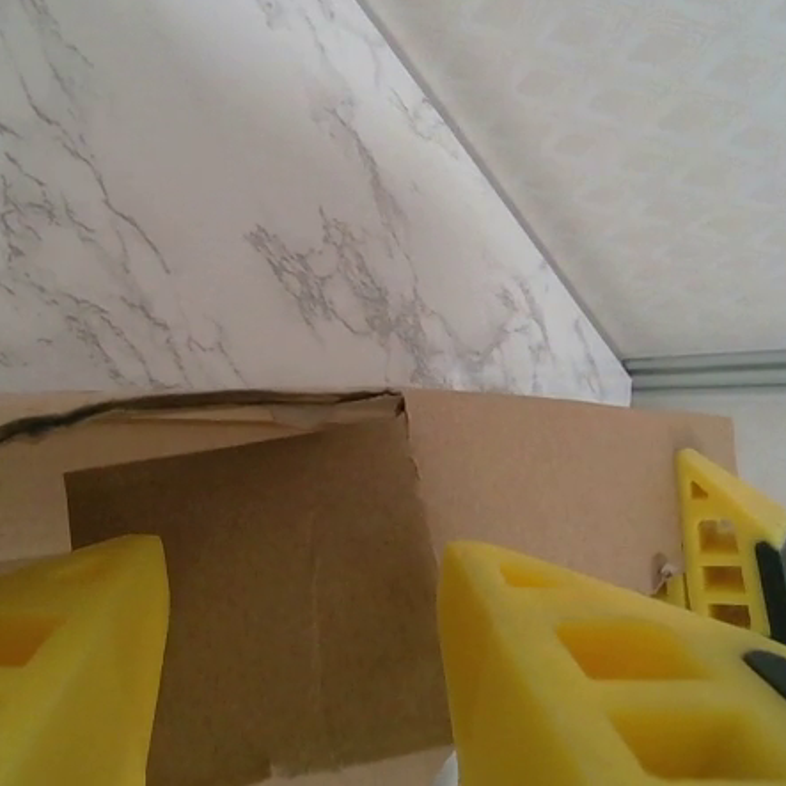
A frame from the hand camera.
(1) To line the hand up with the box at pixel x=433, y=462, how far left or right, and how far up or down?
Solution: 0.021 m right; 0.001 m up
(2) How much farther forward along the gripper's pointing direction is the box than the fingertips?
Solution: 0.023 m
